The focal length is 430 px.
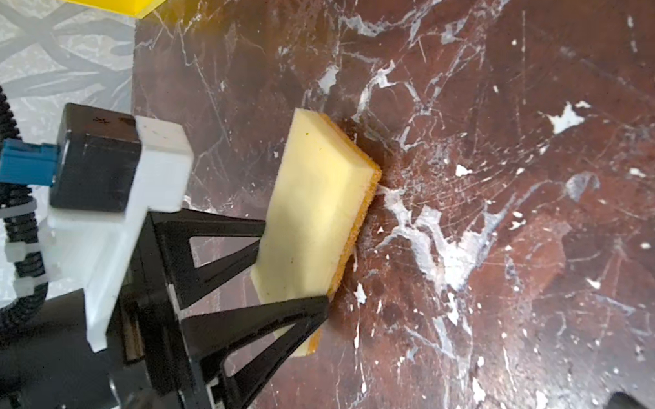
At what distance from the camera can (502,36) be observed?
0.169 m

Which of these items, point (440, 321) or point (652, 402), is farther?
point (440, 321)

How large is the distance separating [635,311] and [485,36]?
0.113m

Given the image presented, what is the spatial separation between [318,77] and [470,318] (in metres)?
0.170

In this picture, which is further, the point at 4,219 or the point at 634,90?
the point at 4,219

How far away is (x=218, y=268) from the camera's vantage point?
0.298 meters

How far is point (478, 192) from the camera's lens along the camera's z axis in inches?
7.17

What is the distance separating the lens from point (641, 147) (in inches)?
5.09

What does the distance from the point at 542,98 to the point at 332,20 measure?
6.07 inches

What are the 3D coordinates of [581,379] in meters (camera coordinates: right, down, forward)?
(0.089, 0.057, 0.149)

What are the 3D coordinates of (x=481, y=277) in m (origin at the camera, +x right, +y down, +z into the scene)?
(0.066, 0.029, 0.182)

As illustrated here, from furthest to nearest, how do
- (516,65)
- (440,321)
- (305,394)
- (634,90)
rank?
1. (305,394)
2. (440,321)
3. (516,65)
4. (634,90)

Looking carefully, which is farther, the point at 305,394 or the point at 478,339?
the point at 305,394

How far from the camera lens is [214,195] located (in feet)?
1.411

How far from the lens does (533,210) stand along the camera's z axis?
16.1 centimetres

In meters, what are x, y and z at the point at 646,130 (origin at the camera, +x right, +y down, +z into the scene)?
(0.103, -0.022, 0.128)

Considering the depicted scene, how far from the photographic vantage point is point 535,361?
0.536 ft

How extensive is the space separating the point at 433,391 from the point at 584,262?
9.5 centimetres

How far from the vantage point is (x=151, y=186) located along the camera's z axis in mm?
180

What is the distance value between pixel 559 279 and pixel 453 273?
0.162ft

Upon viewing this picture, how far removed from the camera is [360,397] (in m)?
0.251

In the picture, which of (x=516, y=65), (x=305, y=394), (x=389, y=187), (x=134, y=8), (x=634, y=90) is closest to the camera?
(x=634, y=90)

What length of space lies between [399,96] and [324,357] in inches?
6.15
